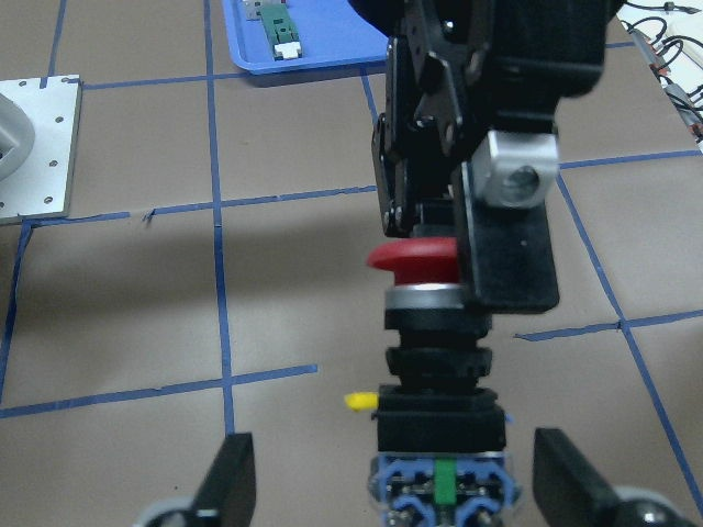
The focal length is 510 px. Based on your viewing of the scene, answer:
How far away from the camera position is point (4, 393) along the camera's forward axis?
554 mm

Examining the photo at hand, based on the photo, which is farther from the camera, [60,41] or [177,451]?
[60,41]

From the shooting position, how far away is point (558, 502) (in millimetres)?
129

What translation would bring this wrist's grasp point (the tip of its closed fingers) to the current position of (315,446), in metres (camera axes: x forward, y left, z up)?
(0.382, 0.052, -0.136)

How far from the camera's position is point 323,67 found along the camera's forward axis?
2.644 feet

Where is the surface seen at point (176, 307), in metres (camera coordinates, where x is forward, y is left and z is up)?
(0.610, 0.212, -0.053)

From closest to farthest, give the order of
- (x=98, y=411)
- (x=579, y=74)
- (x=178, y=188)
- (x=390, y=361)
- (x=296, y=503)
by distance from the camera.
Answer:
1. (x=579, y=74)
2. (x=390, y=361)
3. (x=296, y=503)
4. (x=98, y=411)
5. (x=178, y=188)

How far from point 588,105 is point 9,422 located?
878 mm

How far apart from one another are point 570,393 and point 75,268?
1.997 ft

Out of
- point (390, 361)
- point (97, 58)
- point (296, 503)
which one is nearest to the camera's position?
point (390, 361)

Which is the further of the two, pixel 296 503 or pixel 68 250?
pixel 68 250

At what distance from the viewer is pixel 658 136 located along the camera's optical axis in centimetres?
77.0

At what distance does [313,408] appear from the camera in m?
0.561

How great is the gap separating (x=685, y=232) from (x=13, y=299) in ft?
2.833

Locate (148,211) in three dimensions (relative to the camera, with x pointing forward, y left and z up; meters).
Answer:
(0.673, 0.270, 0.069)

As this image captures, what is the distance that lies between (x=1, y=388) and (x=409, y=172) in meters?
0.522

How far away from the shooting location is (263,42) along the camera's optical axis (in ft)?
2.709

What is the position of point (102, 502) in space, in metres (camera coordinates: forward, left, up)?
(0.509, 0.251, -0.239)

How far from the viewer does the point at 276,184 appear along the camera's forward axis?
70.2 cm

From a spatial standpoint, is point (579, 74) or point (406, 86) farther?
point (406, 86)

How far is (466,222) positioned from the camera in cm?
24.4

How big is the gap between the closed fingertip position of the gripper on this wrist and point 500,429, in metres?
0.130

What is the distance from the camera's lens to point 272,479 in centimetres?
52.5

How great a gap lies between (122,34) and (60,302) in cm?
47.7

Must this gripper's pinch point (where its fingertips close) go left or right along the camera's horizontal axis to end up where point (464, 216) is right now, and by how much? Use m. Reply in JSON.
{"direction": "right", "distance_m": 0.041}

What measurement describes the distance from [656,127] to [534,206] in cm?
67.7

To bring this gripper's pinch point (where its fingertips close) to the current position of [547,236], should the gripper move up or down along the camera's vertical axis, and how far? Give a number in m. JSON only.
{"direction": "up", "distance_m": 0.071}
